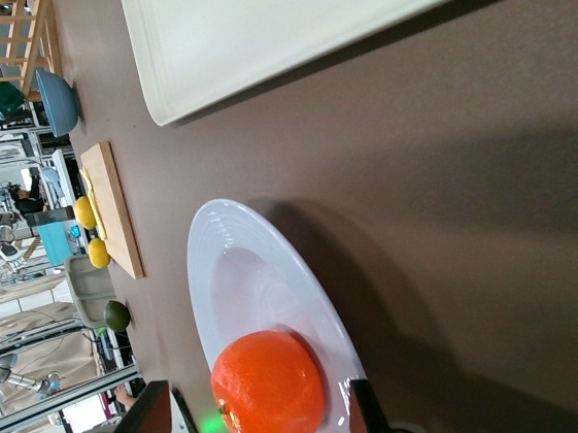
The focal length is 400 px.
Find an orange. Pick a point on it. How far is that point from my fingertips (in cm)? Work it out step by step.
Where the fingertips would meet: at (259, 393), depth: about 16.4 cm
Orange: at (268, 391), depth: about 22.2 cm
Ahead = object depth - fingertip depth = 22.2 - 16.4 = 5.8 cm
Right of the fingertips: about 0.1 cm
Down from the fingertips: about 2.0 cm
Straight-line distance = sqrt(ahead^2 + right^2 + down^2) = sqrt(5.8^2 + 0.1^2 + 2.0^2) = 6.1 cm
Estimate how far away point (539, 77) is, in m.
0.106
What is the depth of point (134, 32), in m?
0.343
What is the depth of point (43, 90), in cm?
79.4
